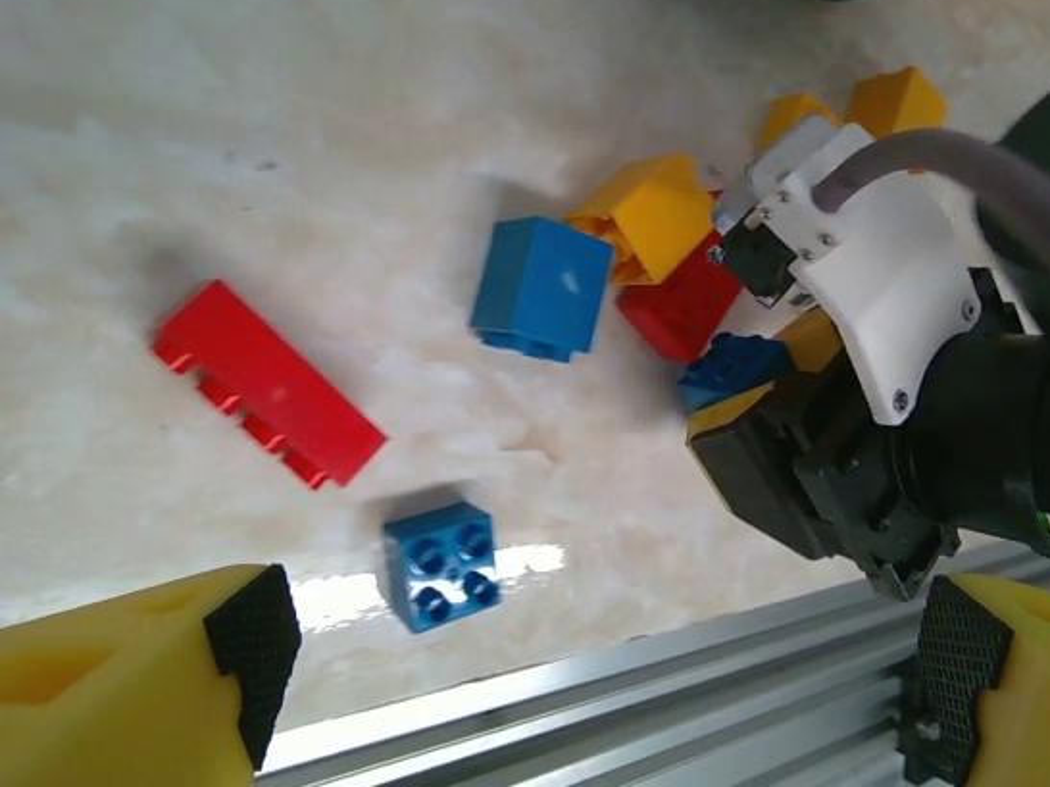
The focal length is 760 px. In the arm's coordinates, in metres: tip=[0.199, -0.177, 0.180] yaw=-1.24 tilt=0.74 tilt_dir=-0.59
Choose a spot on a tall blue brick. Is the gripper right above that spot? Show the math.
Tall blue brick: pixel (543, 285)
Where the gripper would land: (311, 444)
Error right in the image ≈ 0.071 m
Error up in the image ≈ 0.044 m
Image right, in the arm's axes = (cos(yaw), sin(yaw)) = (cos(-1.24), sin(-1.24)) = (0.325, -0.946)
Image up, in the arm's axes = (-sin(yaw), cos(yaw)) = (0.946, 0.325)
Move = error right × image right + error up × image up = 0.071 × (0.325, -0.946) + 0.044 × (0.946, 0.325) = (0.065, -0.053) m
Goal = tip + move = (0.199, -0.177) + (0.065, -0.053) = (0.264, -0.230) m
Length of the move = √(0.065² + (-0.053)²) = 0.084 m
Lined up (within 0.02 m)? 0.084 ≥ 0.02, so no
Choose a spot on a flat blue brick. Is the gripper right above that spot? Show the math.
Flat blue brick: pixel (443, 560)
Where the gripper would land: (311, 444)
Error right in the image ≈ 0.042 m
Error up in the image ≈ -0.043 m
Image right, in the arm's axes = (cos(yaw), sin(yaw)) = (cos(-1.24), sin(-1.24)) = (0.325, -0.946)
Image up, in the arm's axes = (-sin(yaw), cos(yaw)) = (0.946, 0.325)
Move = error right × image right + error up × image up = 0.042 × (0.325, -0.946) + (-0.043) × (0.946, 0.325) = (-0.027, -0.054) m
Goal = tip + move = (0.199, -0.177) + (-0.027, -0.054) = (0.172, -0.231) m
Length of the move = √((-0.027)² + (-0.054)²) = 0.060 m
Lined up (within 0.02 m)? 0.060 ≥ 0.02, so no
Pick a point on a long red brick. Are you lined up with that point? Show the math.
Long red brick: pixel (268, 383)
Where the gripper would land: (311, 444)
Error right in the image ≈ -0.011 m
Error up in the image ≈ 0.017 m
Image right, in the arm's axes = (cos(yaw), sin(yaw)) = (cos(-1.24), sin(-1.24)) = (0.325, -0.946)
Image up, in the arm's axes = (-sin(yaw), cos(yaw)) = (0.946, 0.325)
Move = error right × image right + error up × image up = -0.011 × (0.325, -0.946) + 0.017 × (0.946, 0.325) = (0.013, 0.016) m
Goal = tip + move = (0.199, -0.177) + (0.013, 0.016) = (0.212, -0.161) m
Length of the move = √(0.013² + 0.016²) = 0.021 m
Lined up (within 0.02 m)? 0.021 ≥ 0.02, so no
